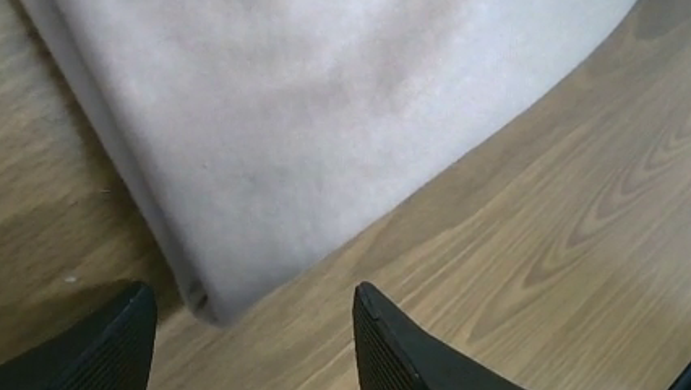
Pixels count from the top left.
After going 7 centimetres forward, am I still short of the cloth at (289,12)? no
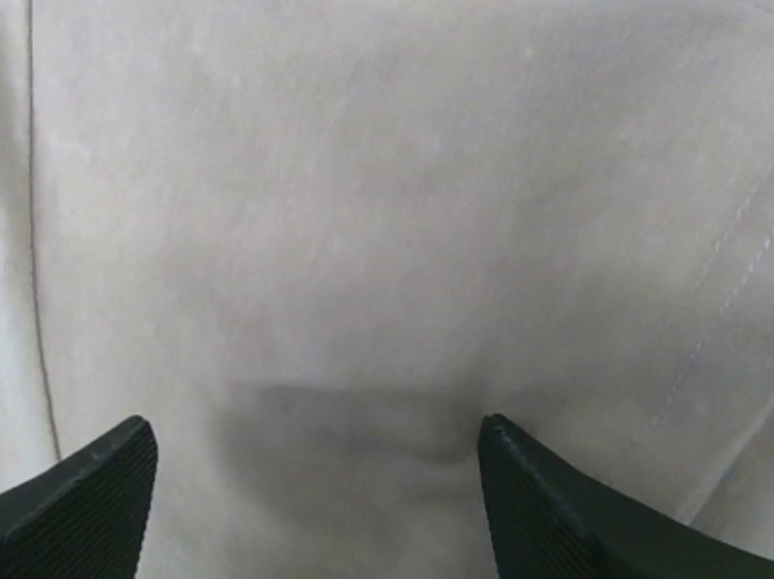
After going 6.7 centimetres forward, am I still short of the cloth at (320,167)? no
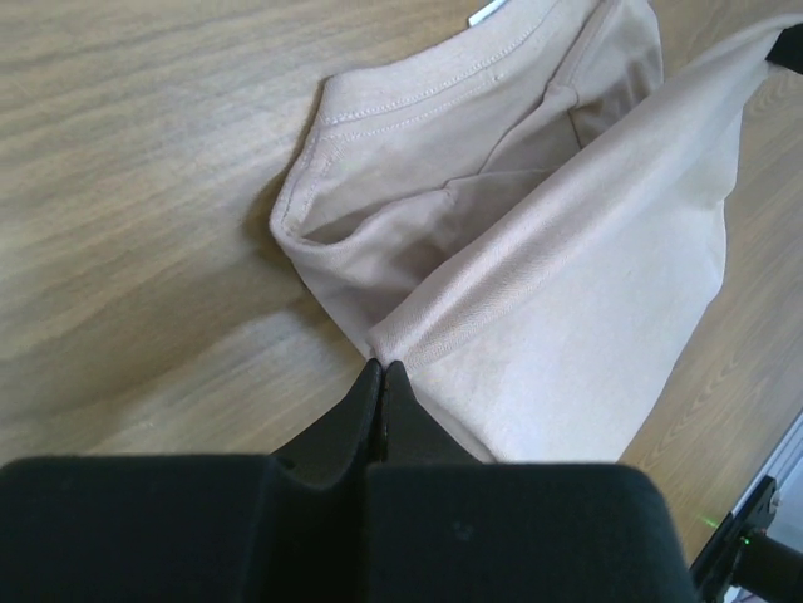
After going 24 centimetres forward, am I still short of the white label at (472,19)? no
